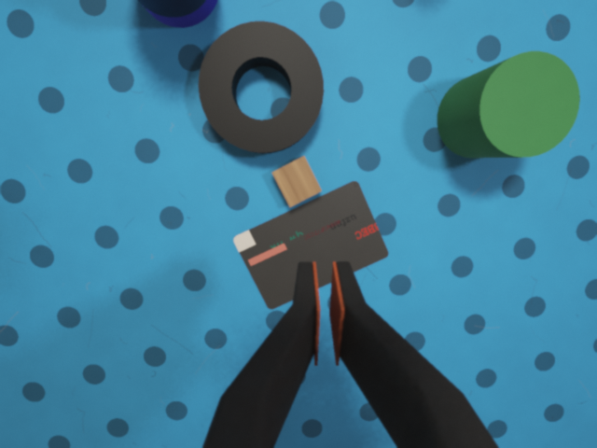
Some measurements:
Give me the range from the camera to the card at (312, 239).
a. 46.8 centimetres b. 5.2 centimetres c. 22.5 centimetres d. 10.8 centimetres
c.

Tell me: the block at (297, 181) or the cylinder at (510, 108), which is nearer the camera?
a. the block b. the cylinder
b.

Which one is closer to the lens, the surface at (175, 317) or the surface at (261, 144), in this image?
a. the surface at (261, 144) b. the surface at (175, 317)
a.

How far away does the surface at (179, 139) sit from the point where this was shot?
a. 21.2 centimetres b. 30.9 centimetres c. 45.1 centimetres
a.

Distance of the surface at (308, 219) from the lens?
a. 41.5 centimetres b. 22.2 centimetres c. 11.9 centimetres
b.

Work out how far the surface at (132, 405) is from the camera's viewpoint.
a. 24.1 centimetres b. 13.7 centimetres
a.

Please tell me the depth of the surface at (590, 151) as seen from the camera.
a. 22.3 centimetres b. 31.7 centimetres
a.

